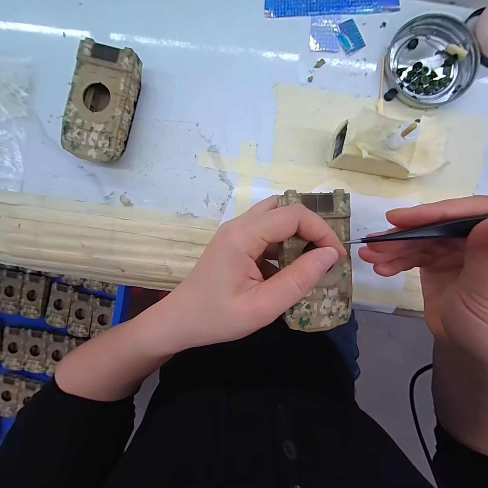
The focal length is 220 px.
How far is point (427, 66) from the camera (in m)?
0.200
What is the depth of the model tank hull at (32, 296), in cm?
49.2
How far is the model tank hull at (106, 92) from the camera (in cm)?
20.3
